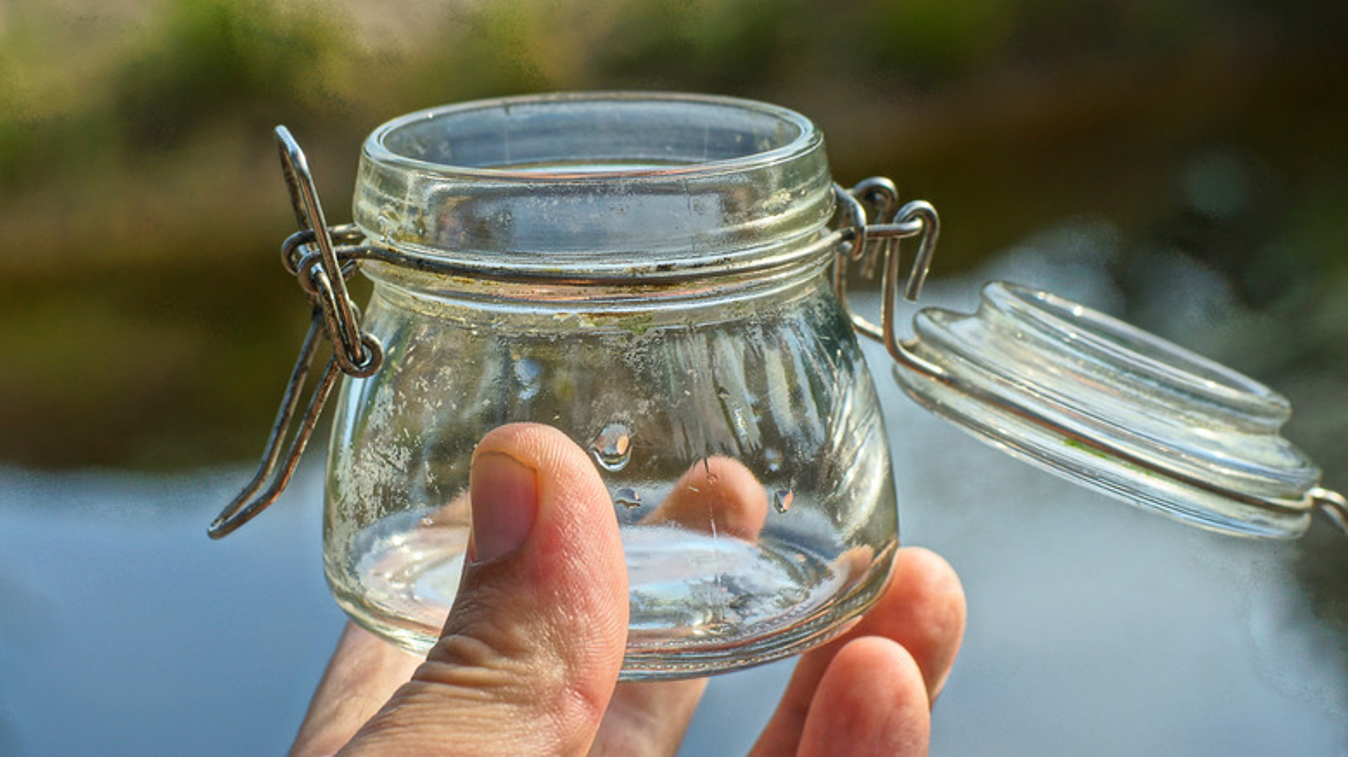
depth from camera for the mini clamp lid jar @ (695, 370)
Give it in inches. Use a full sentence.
The camera depth at the mini clamp lid jar @ (695, 370) is 10.6 inches.
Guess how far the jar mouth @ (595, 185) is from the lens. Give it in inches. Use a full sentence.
The camera sees the jar mouth @ (595, 185) at a depth of 10.2 inches.
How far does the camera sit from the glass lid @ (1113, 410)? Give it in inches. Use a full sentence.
As far as I can tell, the glass lid @ (1113, 410) is 11.5 inches from the camera.
